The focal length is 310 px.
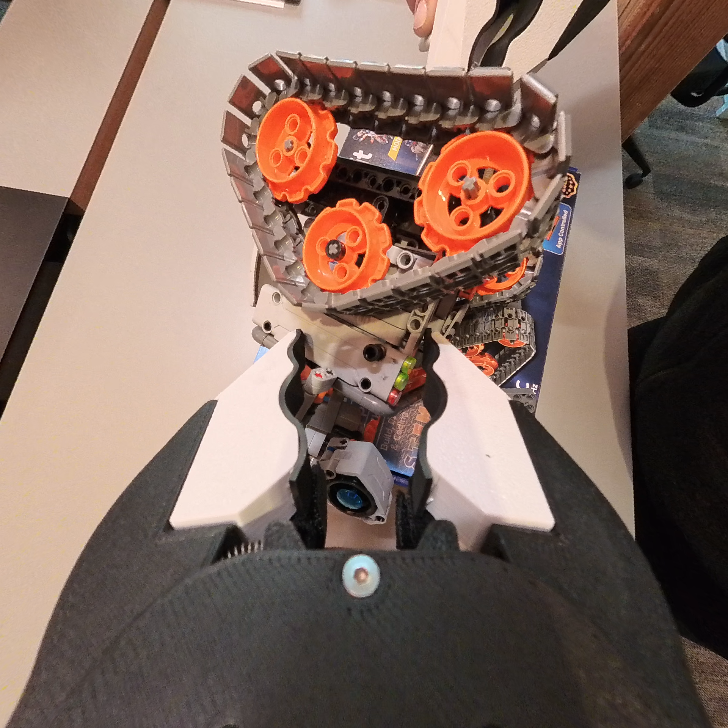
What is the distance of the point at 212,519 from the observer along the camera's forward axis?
0.061 meters

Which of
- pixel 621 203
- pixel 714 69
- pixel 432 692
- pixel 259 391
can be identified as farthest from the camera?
pixel 714 69

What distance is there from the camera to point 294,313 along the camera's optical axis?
5.52 inches

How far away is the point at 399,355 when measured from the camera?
0.128m

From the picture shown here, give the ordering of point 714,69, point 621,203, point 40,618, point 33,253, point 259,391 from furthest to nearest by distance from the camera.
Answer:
point 714,69
point 621,203
point 33,253
point 40,618
point 259,391

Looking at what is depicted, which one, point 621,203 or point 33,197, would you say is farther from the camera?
point 621,203

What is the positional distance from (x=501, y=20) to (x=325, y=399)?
21.5cm

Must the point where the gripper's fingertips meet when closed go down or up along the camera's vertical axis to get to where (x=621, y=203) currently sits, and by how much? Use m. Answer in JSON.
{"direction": "up", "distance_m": 0.171}

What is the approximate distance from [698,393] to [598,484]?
112 millimetres

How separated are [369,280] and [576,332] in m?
0.304

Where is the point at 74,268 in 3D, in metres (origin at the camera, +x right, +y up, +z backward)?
(-0.289, 0.095, -0.305)

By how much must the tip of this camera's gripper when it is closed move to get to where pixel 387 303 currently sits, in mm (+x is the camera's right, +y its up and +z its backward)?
(8, 7, 41)

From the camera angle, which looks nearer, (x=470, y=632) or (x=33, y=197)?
(x=470, y=632)

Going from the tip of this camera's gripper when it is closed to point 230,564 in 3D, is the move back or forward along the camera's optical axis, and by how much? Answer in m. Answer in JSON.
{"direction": "back", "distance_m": 0.101}

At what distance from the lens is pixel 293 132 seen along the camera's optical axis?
0.113 metres

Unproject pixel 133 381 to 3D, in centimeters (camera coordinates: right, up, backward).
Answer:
(-21.5, -1.6, -28.5)

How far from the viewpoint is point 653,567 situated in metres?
0.294

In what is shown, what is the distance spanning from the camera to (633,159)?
5.183 ft

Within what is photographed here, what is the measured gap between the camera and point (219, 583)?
48 millimetres

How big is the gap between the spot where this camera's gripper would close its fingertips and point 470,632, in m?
0.122

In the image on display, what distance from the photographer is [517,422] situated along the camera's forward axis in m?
0.083

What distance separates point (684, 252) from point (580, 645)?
2.165 m

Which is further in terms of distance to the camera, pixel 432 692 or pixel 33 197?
pixel 33 197

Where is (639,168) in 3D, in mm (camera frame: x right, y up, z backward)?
(1398, 992, -1550)

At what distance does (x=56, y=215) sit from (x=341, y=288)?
15.40 inches

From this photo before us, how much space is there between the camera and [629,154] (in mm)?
1466

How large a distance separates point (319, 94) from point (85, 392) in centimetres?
32.0
